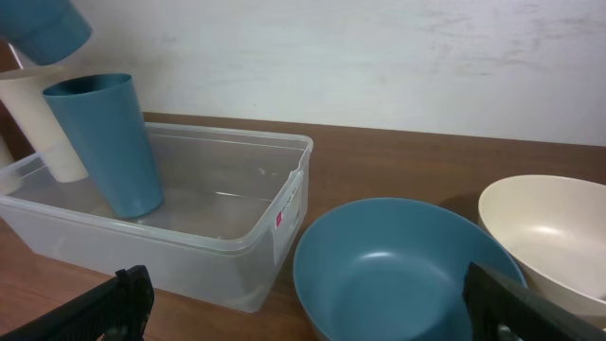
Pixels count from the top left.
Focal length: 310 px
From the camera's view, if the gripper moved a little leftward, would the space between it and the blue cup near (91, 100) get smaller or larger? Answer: Smaller
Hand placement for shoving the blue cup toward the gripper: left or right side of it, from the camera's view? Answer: Left
